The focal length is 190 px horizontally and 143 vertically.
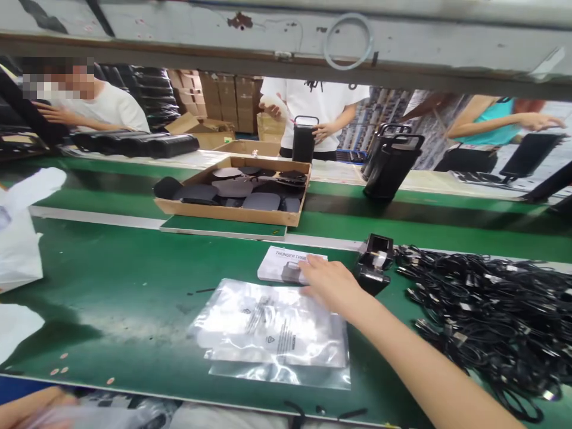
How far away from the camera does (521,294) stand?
28.0 cm

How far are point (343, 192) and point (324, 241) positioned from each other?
2.452 ft

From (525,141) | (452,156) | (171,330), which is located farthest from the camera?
(452,156)

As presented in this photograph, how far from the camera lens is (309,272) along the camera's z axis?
28.3 centimetres

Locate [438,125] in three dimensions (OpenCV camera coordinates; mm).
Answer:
(1931, -1488, 2191)

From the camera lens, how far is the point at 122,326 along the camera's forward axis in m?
0.291

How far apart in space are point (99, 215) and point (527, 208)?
1.493 m

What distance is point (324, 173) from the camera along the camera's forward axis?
2.750ft

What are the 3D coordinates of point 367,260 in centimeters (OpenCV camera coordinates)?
(16.0, 11.9, 35.0)

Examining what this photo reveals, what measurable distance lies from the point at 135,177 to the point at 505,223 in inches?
72.20

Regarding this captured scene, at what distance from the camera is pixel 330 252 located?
0.418 m

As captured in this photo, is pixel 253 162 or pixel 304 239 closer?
pixel 304 239

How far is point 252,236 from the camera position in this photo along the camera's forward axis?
0.436 meters

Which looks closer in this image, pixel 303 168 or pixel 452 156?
pixel 303 168

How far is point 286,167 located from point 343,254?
0.524 meters

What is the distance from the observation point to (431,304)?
1.003 ft

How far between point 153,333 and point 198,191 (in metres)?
0.376

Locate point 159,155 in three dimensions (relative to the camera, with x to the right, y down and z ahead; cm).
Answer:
(-58.2, -36.4, 91.8)

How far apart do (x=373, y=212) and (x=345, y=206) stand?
1.562 ft

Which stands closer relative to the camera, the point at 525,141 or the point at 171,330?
the point at 171,330

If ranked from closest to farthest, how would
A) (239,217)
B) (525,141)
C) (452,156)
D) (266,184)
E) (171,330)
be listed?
(171,330)
(239,217)
(266,184)
(525,141)
(452,156)

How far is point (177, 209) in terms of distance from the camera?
0.475 m

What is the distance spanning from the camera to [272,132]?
5.962 feet
